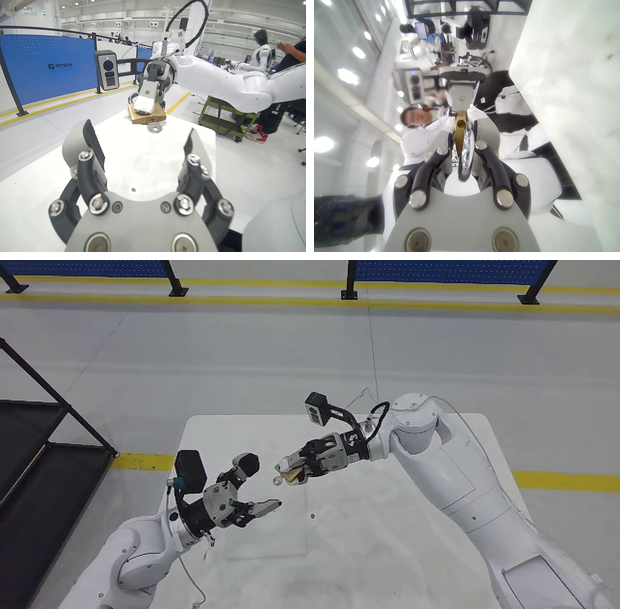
- Could you tell me how far apart the lock at (460, 124) and the spot at (520, 102) really are?
- About 138.3 cm
- Please tell me the depth of the lock at (460, 124) as seen from the camera.
- About 11.3 cm
- So how far is the spot at (546, 227) from the spot at (545, 68)?
- About 108.5 cm
- Need depth of the spot at (527, 31) from the camera.
- About 35.9 cm
- Is it more than 190 cm from the camera to the spot at (520, 102)?
- No
- the spot at (362, 138) further than 210 cm from cam
- Yes
- I'd like to know which is nearer the camera: the spot at (527, 111) or the spot at (557, 134).
- The spot at (557, 134)
